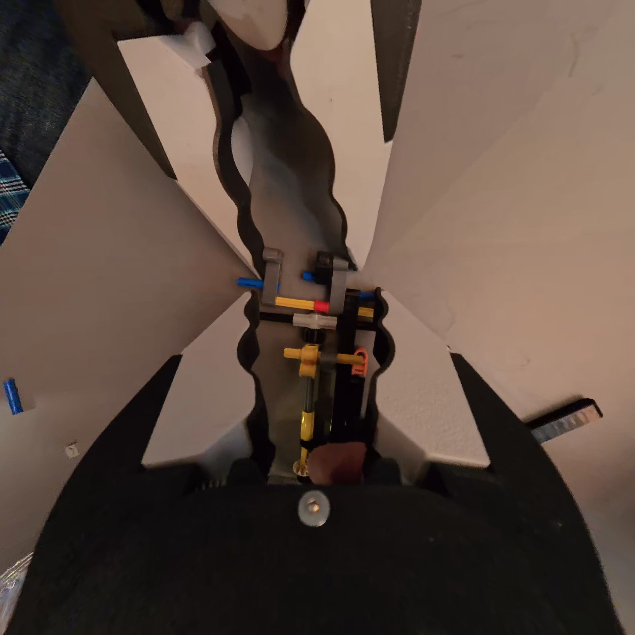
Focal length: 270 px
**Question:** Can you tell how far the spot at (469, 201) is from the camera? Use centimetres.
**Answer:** 14.5

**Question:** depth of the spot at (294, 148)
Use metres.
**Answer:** 0.157

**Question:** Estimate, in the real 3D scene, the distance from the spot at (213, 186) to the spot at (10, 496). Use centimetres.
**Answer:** 27.2

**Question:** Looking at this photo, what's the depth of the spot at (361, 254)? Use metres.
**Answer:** 0.136

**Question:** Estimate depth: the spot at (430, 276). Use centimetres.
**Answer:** 15.0

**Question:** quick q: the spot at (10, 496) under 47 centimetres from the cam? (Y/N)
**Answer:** Y

